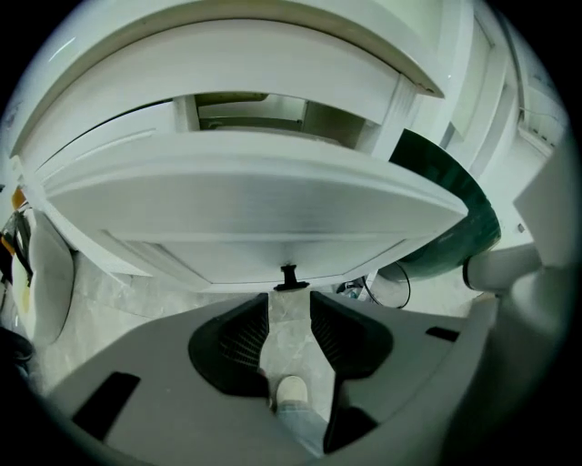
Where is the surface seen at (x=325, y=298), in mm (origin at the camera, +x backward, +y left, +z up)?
(-85, -24, -47)

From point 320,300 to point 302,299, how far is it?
54.9cm

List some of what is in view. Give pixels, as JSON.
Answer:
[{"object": "black knob", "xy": [290, 276]}, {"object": "drawer", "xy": [255, 219]}]

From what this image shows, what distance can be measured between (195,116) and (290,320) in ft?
2.18

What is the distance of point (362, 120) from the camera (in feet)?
0.56

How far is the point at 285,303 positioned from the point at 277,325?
0.10m

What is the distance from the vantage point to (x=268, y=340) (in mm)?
444

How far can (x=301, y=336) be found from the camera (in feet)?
1.52

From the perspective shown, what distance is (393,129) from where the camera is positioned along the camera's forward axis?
0.16m

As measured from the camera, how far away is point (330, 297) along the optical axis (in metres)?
0.09

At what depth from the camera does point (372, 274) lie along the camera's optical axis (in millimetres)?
522

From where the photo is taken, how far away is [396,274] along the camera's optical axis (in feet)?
1.97

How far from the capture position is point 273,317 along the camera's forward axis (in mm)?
503

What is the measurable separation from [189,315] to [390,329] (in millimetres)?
96

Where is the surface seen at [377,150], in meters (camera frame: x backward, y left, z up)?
(-0.184, -0.147, 0.131)
